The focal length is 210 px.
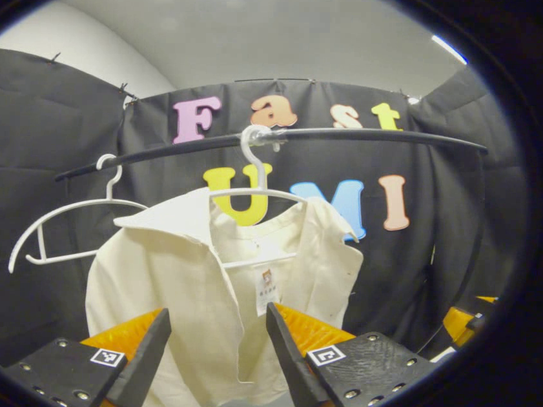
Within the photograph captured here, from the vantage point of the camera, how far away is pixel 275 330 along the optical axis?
0.370 feet

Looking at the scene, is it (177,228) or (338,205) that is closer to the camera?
(177,228)

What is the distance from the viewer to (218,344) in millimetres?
186

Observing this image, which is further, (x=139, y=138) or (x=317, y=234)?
(x=139, y=138)

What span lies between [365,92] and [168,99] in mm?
1244

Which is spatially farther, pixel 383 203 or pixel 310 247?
pixel 383 203

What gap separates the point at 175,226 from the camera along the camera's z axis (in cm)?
15.0

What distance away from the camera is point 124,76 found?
127.6cm

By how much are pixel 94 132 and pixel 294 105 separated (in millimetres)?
1102

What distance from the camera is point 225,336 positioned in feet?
0.60

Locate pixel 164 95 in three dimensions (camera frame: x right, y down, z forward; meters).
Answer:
(-0.625, -0.804, 1.024)

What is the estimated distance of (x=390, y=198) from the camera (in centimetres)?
95.1

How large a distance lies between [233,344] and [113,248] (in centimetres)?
17.9

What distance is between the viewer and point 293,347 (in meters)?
0.08

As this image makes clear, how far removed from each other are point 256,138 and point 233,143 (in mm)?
40

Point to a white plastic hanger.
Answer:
(261, 177)

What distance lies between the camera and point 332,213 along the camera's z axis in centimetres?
29.7

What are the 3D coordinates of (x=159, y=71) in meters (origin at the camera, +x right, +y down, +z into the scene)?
(-1.384, -2.142, 2.005)
